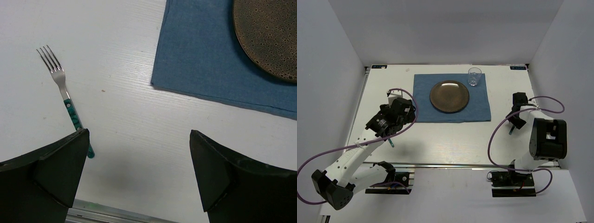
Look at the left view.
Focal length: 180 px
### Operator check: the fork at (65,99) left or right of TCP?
Left

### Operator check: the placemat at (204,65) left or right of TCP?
Right

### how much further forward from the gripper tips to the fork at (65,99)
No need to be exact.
15 cm

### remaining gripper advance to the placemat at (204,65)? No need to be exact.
20 cm

